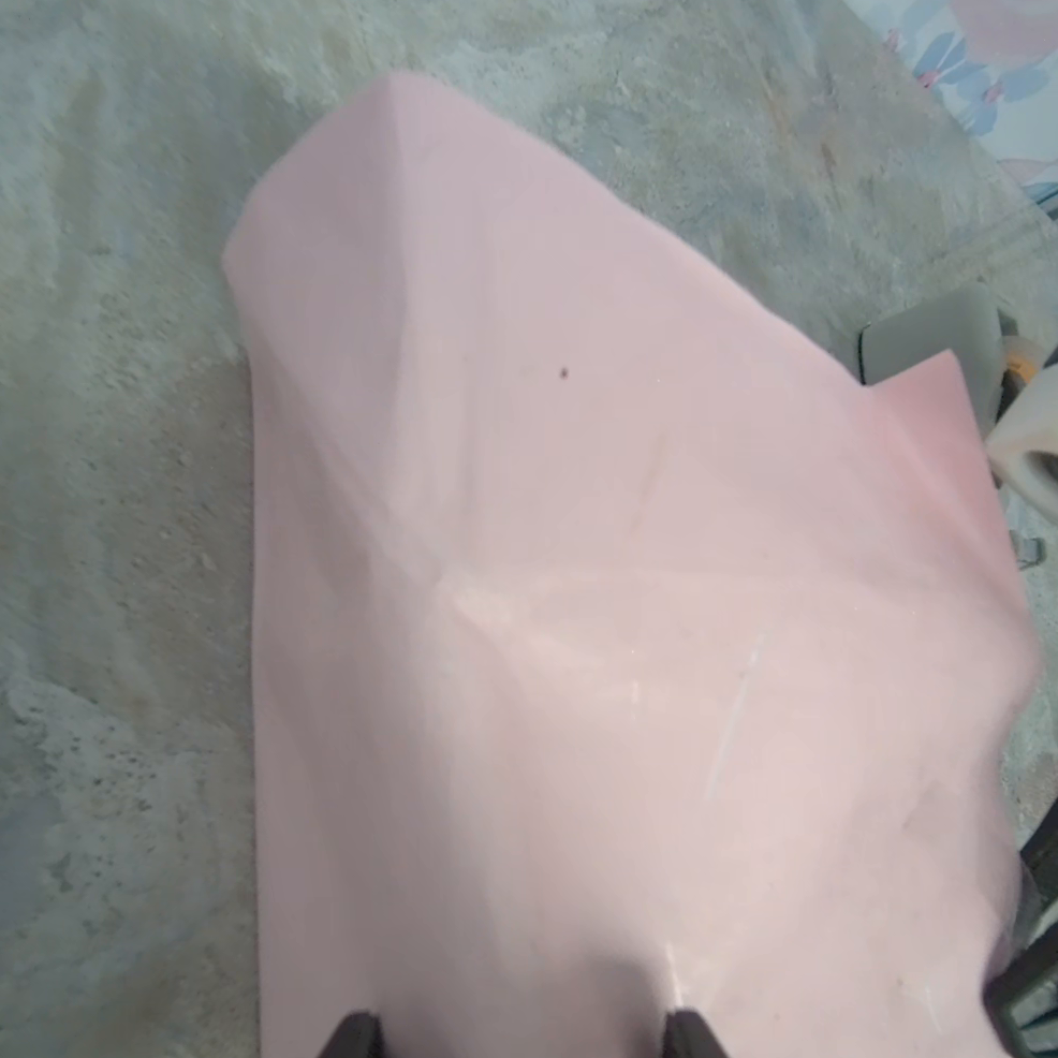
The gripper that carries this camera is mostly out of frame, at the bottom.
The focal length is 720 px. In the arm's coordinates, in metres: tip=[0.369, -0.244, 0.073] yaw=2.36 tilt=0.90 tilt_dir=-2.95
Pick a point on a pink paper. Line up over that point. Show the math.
Pink paper: at (648, 657)
Going straight down, the gripper lands at: (523, 1053)
Error right in the picture ≈ 0.006 m
Error up in the picture ≈ 0.047 m
Picture right, in the arm's axes = (cos(yaw), sin(yaw)) = (cos(2.36), sin(2.36)) = (-0.710, 0.704)
Picture up, in the arm's axes = (-sin(yaw), cos(yaw)) = (-0.704, -0.710)
Move = error right * picture right + error up * picture up = 0.006 * (-0.710, 0.704) + 0.047 * (-0.704, -0.710) = (-0.037, -0.029) m
Goal = tip + move = (0.369, -0.244) + (-0.037, -0.029) = (0.332, -0.273) m
Length of the move = sqrt((-0.037)^2 + (-0.029)^2) = 0.047 m
Lined up before moving (within 0.02 m)? 0.047 >= 0.02, so no
